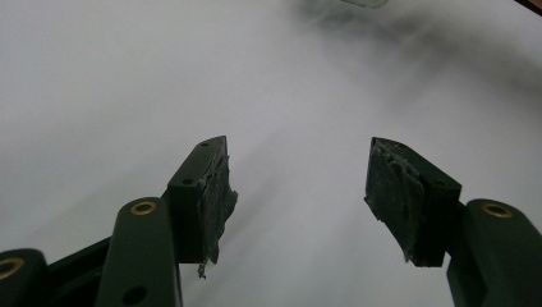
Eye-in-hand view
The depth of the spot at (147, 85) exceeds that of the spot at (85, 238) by 5 cm.
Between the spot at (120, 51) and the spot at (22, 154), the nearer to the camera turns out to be the spot at (22, 154).
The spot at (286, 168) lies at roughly 17 cm from the camera.
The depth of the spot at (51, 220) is 13 cm.
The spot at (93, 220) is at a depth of 13 cm.
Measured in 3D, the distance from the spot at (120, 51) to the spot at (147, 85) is 3 cm.
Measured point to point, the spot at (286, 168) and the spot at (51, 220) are 12 cm apart.
